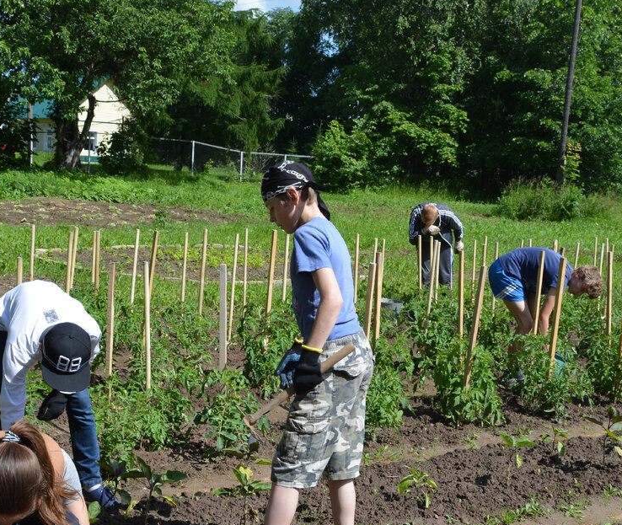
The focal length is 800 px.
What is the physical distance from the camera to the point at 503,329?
6211 mm

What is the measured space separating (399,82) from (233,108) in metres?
6.34

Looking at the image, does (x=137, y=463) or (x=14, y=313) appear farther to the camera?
(x=137, y=463)

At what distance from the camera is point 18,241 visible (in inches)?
429

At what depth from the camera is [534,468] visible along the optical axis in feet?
15.3

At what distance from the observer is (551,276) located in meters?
6.04

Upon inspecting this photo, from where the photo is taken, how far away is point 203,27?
75.4ft

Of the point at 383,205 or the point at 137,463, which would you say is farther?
the point at 383,205

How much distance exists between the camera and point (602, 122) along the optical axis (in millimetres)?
25713

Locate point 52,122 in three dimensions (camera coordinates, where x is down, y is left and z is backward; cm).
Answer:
(-400, 743, -2368)

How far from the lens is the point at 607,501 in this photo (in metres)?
4.42

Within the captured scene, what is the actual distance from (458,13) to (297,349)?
28121mm

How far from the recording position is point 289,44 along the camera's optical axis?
1671 inches

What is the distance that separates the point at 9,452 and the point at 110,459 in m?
1.77

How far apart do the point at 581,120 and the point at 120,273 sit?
20611 millimetres

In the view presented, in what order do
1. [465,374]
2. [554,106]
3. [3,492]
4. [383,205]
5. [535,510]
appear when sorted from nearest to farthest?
[3,492], [535,510], [465,374], [383,205], [554,106]

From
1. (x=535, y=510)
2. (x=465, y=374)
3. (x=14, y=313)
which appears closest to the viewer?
(x=14, y=313)

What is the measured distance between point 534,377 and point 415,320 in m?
1.22

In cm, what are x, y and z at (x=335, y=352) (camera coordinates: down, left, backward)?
(35, -9, -310)

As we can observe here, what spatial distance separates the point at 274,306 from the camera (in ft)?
20.1

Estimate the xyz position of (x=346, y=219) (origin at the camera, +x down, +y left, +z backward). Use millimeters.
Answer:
(-909, -771, -17273)

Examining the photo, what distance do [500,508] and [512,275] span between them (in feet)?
7.81
